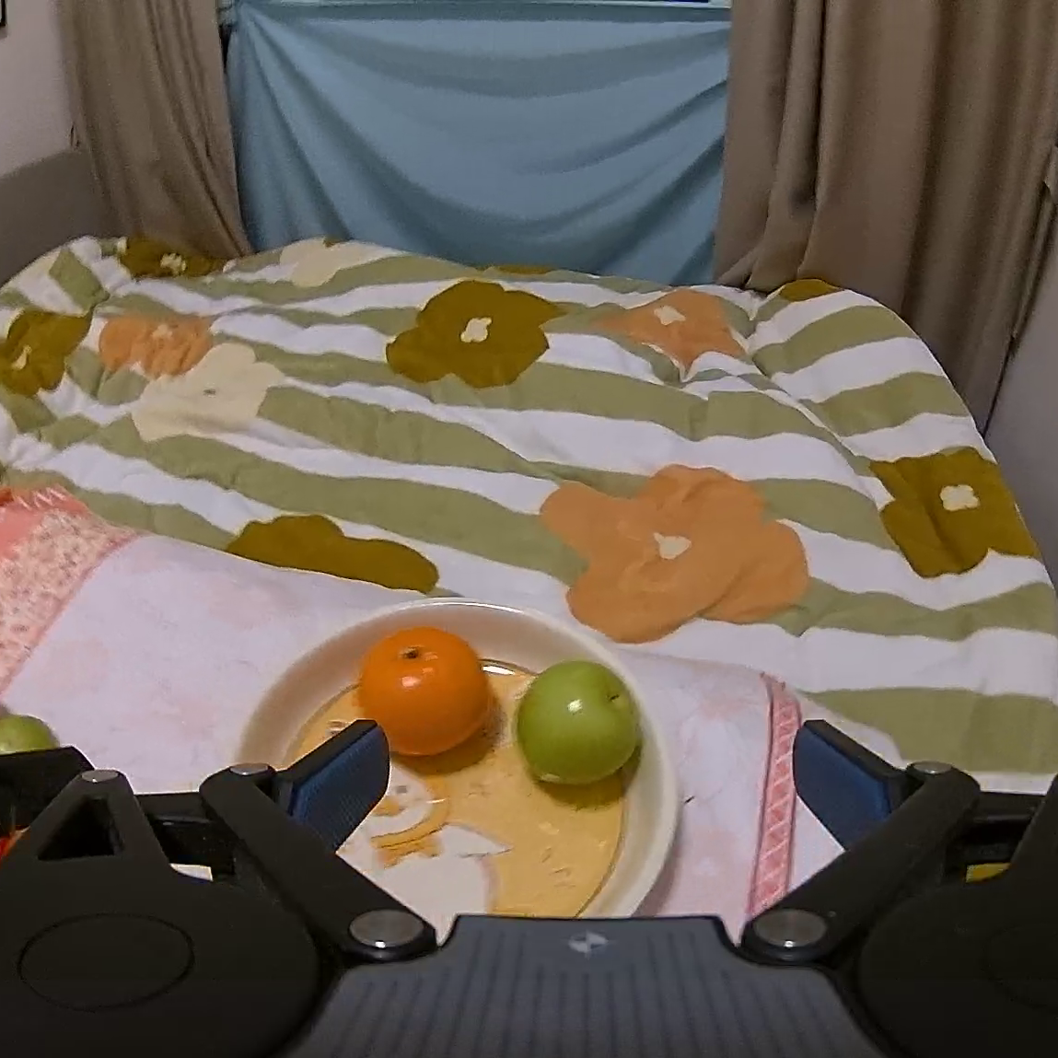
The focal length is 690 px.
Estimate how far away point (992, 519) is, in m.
0.70
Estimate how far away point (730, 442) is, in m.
0.79
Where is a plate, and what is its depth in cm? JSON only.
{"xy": [449, 875], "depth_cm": 26.9}
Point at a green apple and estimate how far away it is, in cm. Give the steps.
Pixel: (577, 729)
Edge pixels: (550, 668), (601, 778)
Apparent span = √((601 − 550)² + (778 − 668)²) = 121 px
True span ≈ 5.2 cm
Distance = focal length × true span ÷ apparent span = 690 × 5.2 ÷ 121 = 29.7 cm
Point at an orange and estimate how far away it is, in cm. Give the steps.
Pixel: (424, 683)
Edge pixels: (394, 632), (452, 748)
Apparent span = √((452 − 394)² + (748 − 632)²) = 130 px
True span ≈ 5.8 cm
Distance = focal length × true span ÷ apparent span = 690 × 5.8 ÷ 130 = 30.8 cm
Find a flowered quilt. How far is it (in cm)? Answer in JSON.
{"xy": [767, 483], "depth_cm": 74.5}
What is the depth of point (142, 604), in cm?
37.3
